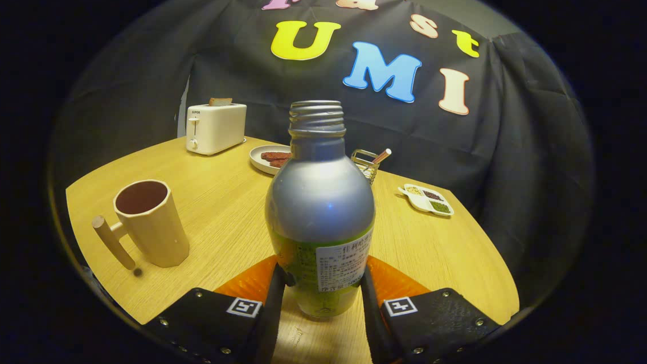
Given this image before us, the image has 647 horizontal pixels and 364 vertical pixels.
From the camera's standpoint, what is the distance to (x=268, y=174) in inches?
18.29

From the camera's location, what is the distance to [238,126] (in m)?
0.609

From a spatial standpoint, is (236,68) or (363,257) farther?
(236,68)

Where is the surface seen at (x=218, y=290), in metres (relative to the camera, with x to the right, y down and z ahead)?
(-0.062, 0.073, 0.079)

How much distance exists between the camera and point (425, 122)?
632mm

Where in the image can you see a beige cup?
[152,224]

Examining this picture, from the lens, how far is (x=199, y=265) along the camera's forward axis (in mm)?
187

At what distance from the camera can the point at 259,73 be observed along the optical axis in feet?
2.236

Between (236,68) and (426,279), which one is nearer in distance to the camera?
(426,279)

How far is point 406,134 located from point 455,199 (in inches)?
13.60

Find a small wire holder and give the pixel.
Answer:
(367,164)

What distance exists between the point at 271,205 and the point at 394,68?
788mm

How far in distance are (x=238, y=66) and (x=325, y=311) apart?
1.039 m

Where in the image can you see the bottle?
[320,209]

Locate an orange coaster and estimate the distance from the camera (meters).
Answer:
[252,281], 0.097 meters

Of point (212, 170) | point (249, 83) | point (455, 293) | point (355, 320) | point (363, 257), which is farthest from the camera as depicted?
point (249, 83)

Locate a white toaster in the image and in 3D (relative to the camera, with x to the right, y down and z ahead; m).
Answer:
(215,126), at (-0.340, -0.200, 0.494)

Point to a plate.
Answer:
[257,156]

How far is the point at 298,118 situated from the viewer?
8.2 centimetres

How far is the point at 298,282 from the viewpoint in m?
0.103

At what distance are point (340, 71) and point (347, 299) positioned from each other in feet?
2.632

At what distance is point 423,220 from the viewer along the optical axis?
0.369 metres

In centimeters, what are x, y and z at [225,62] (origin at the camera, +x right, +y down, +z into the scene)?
(-50.9, -70.6, 66.8)
